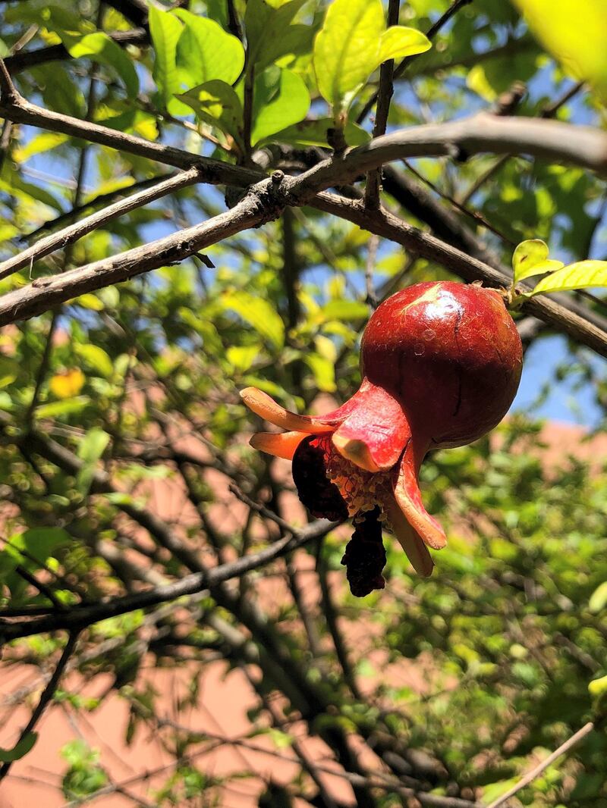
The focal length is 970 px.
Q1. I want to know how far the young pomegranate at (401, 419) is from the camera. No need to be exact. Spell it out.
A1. Twenty-one centimetres.

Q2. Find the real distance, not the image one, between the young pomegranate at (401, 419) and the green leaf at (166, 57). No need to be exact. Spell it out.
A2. Ten centimetres.

